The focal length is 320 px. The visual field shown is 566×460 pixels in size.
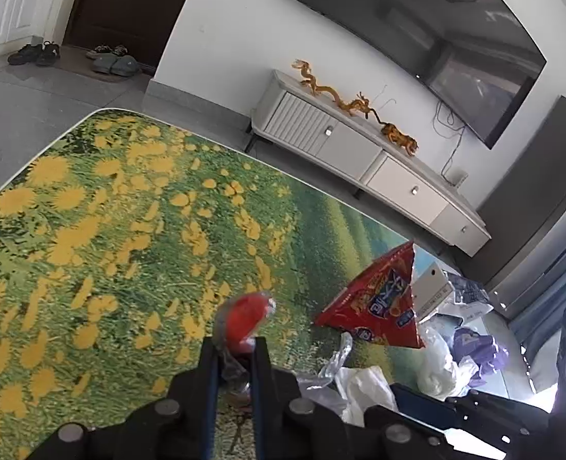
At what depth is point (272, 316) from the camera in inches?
7.67

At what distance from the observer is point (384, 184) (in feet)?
5.506

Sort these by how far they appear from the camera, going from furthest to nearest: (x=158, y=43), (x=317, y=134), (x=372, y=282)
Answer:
1. (x=158, y=43)
2. (x=317, y=134)
3. (x=372, y=282)

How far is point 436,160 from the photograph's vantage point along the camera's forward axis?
1.917 m

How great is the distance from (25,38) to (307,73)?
193.2 cm

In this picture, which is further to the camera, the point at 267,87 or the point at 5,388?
the point at 267,87

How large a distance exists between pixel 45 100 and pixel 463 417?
166.5 centimetres

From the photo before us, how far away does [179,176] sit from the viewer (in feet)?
0.840

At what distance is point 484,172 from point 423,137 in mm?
653

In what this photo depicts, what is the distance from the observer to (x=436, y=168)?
6.414ft

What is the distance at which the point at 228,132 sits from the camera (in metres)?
1.588

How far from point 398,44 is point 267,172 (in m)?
1.573

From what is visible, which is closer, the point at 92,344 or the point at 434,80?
the point at 92,344

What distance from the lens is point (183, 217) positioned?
220 millimetres

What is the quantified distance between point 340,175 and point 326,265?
1.426 meters

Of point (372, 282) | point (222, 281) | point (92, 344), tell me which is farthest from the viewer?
point (372, 282)

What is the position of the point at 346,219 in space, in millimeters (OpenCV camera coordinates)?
(74, -13, 360)

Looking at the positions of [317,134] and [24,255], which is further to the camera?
[317,134]

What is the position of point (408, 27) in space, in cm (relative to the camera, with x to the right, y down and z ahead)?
(71.4, -109.1, 134.5)

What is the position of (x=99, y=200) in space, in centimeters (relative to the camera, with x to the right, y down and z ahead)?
(-12.3, -2.3, 18.9)

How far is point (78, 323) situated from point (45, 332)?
0.018 meters

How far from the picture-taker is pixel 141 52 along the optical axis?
183.9cm

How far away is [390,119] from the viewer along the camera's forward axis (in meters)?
1.728
